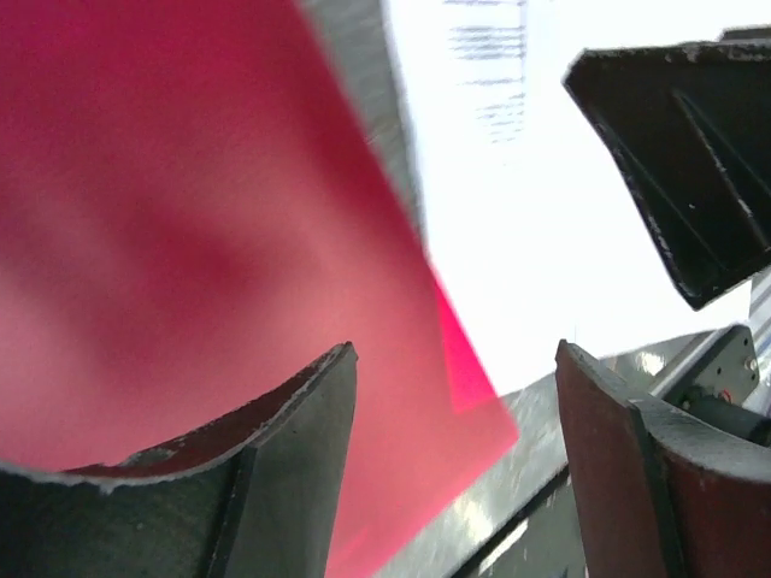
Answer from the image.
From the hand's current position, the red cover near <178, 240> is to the left.
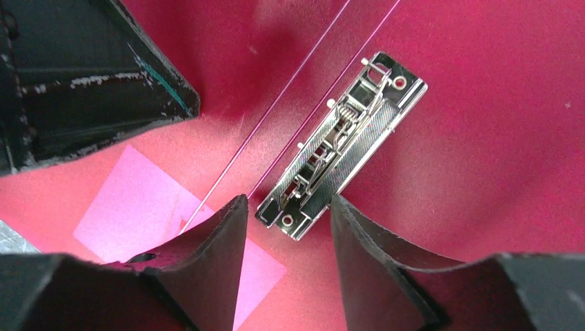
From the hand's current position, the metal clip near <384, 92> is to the right.
